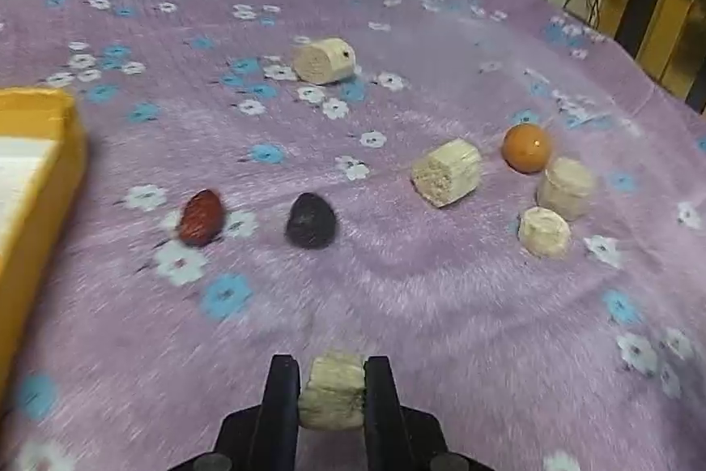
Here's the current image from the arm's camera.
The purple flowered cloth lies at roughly 19.6 centimeters from the camera.
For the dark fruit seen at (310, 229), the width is 2.3 centimeters.
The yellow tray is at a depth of 19.0 centimeters.
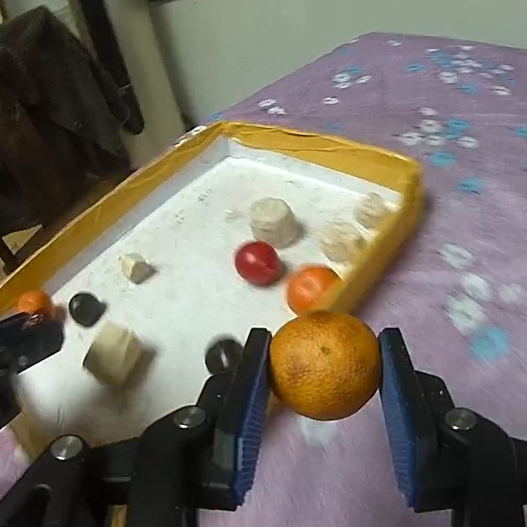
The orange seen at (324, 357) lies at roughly 9.5 centimeters from the camera.
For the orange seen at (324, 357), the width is 2.7 centimeters.
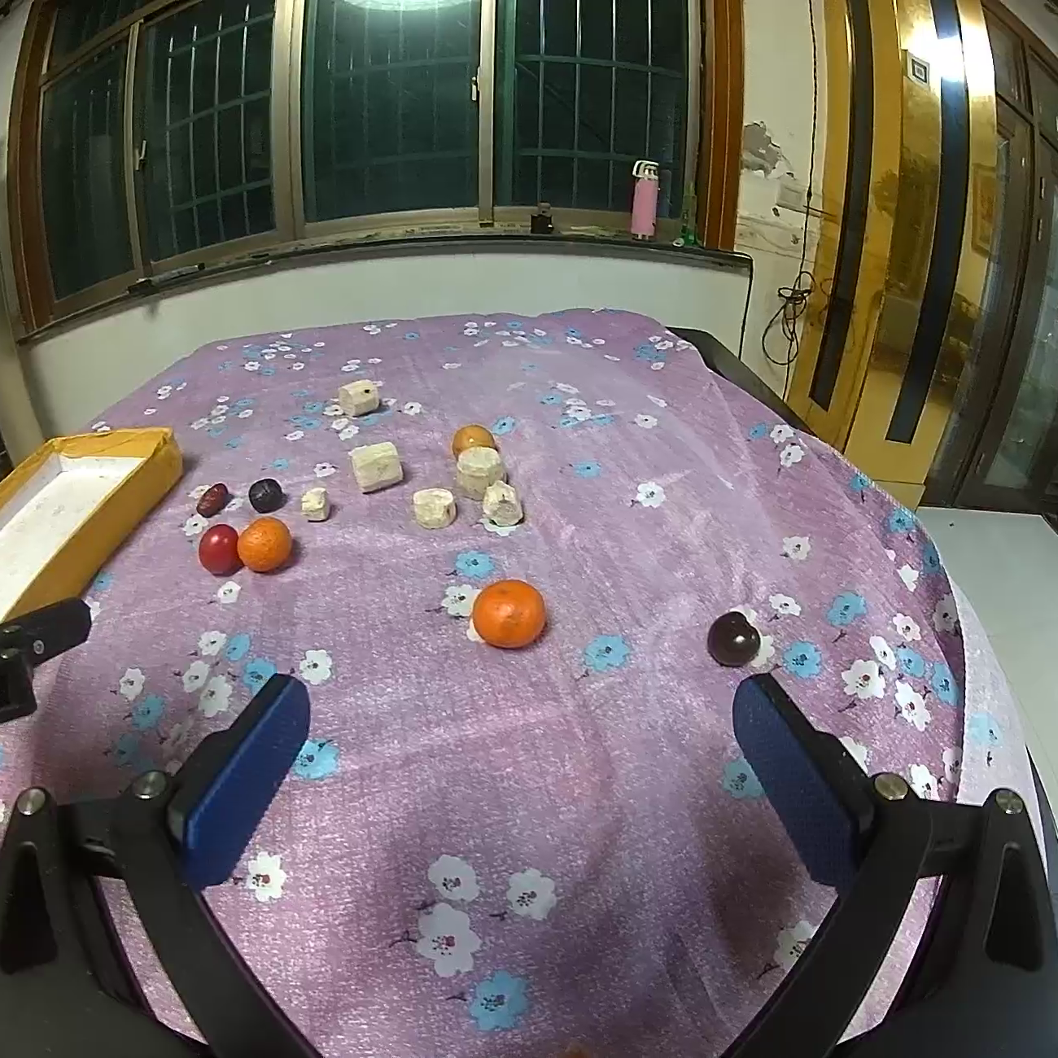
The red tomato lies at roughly 26.1 centimeters from the camera.
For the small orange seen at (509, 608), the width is 3.4 centimeters.
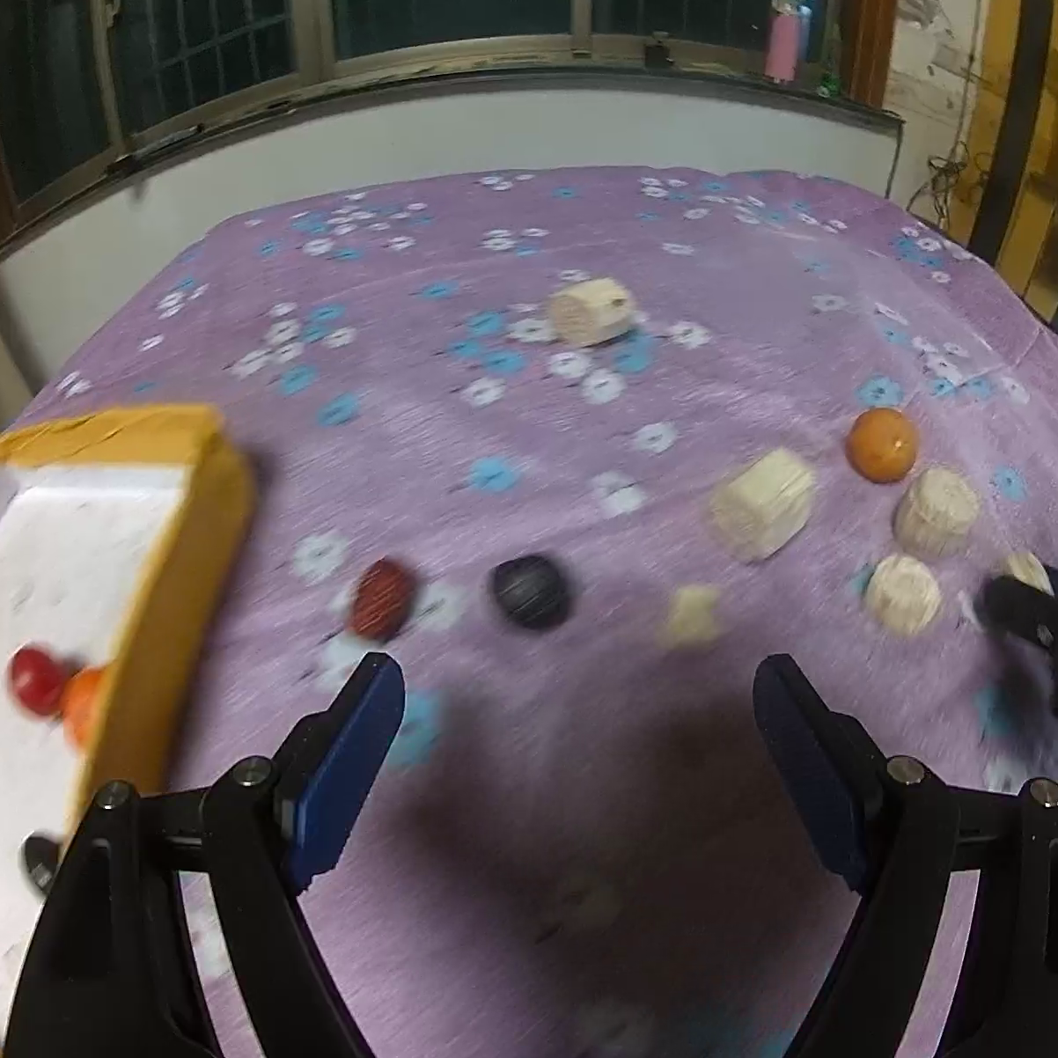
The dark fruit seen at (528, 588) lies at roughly 15.5 centimeters from the camera.
